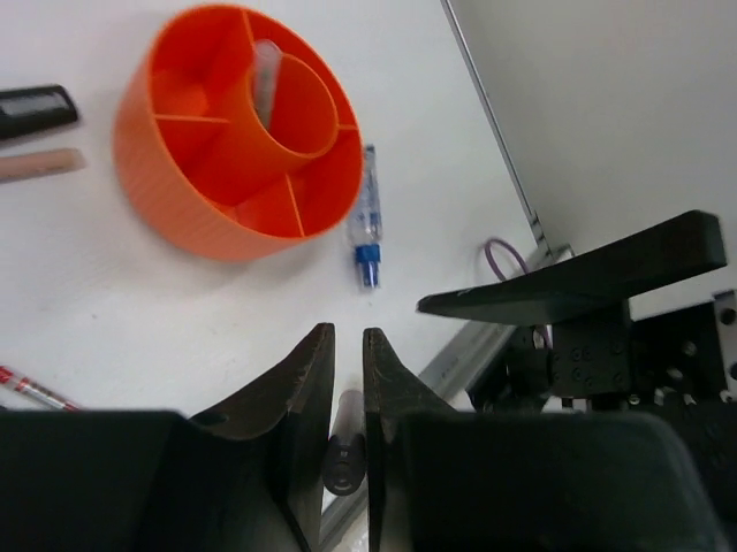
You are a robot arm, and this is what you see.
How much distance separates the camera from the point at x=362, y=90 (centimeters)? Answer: Around 47.6 cm.
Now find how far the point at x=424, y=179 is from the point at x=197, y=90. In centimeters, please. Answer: Around 28.1 cm.
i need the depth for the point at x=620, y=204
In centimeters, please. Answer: Around 71.2 cm.
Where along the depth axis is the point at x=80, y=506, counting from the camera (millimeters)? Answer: Around 29 mm.
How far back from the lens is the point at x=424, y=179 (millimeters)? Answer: Around 523 mm.
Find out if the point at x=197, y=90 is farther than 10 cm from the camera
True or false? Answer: True.
